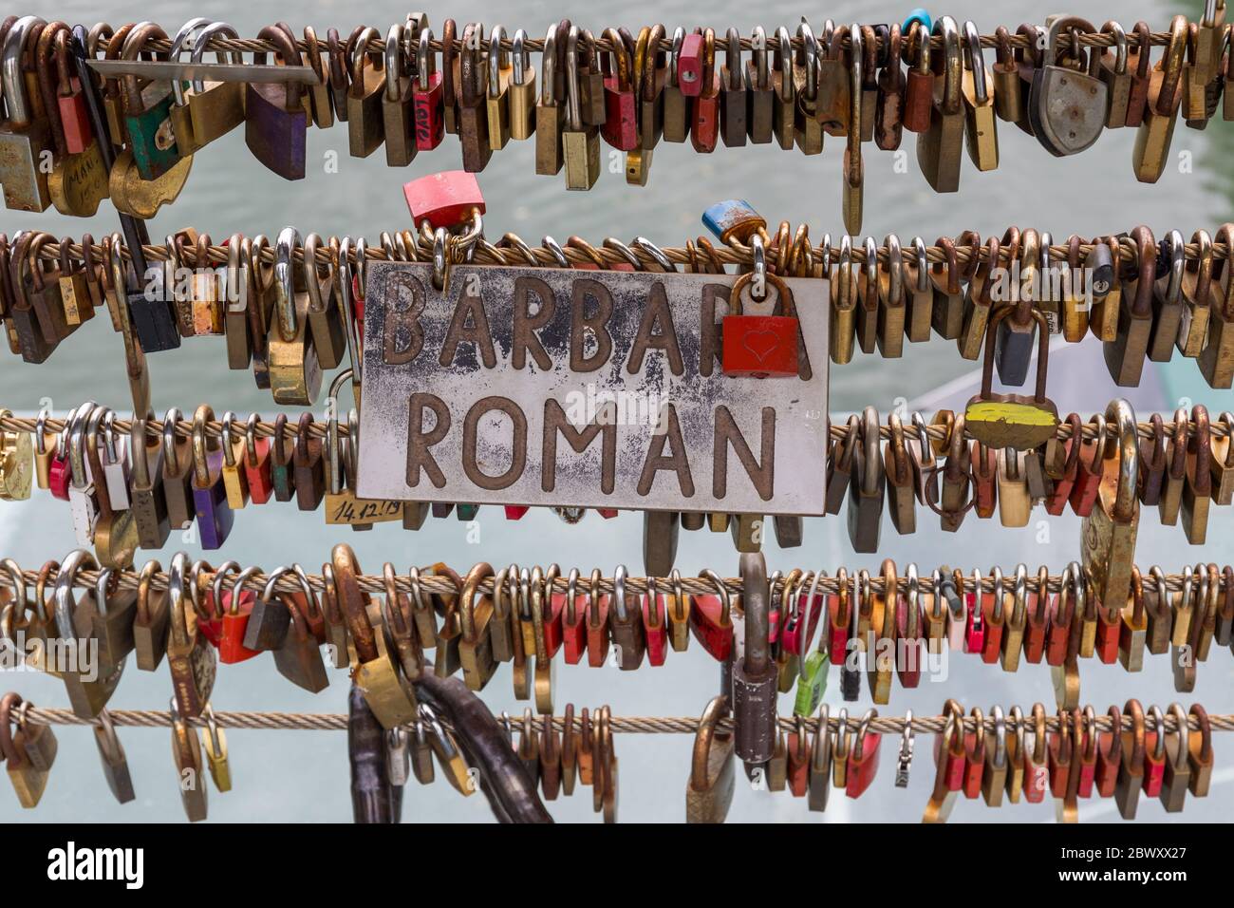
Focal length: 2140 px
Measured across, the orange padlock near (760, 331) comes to 1.5in.
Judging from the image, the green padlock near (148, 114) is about 3.0in long.
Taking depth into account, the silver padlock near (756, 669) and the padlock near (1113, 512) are 8.4in apart.
